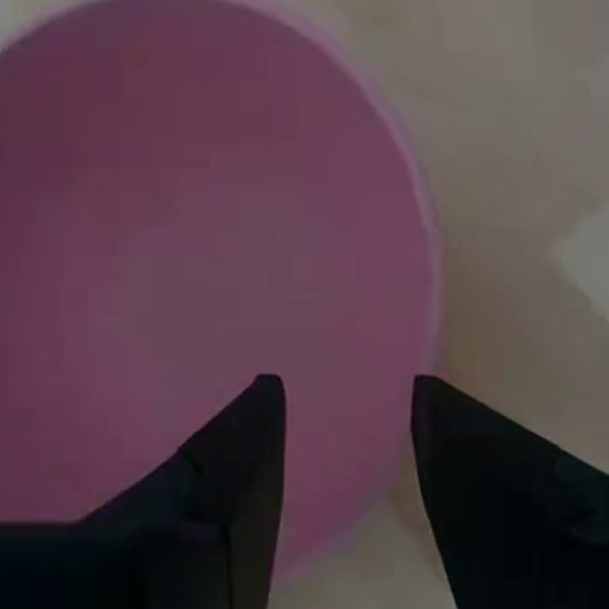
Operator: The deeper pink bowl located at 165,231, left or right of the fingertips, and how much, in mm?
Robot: 57 mm to the left
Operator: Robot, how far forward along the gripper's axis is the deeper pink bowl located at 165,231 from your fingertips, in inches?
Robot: 3.9 in
